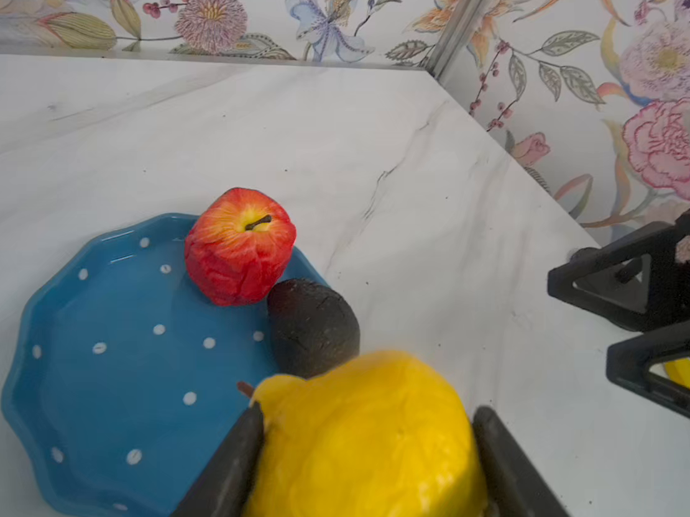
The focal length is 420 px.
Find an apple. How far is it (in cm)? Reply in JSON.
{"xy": [240, 238], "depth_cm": 26.3}
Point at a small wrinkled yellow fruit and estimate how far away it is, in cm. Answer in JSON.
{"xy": [369, 494], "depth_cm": 6.6}
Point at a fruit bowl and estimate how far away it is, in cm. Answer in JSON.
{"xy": [124, 403], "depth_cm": 23.5}
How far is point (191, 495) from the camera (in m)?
0.069
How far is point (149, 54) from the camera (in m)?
0.510
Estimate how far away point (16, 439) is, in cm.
21.4
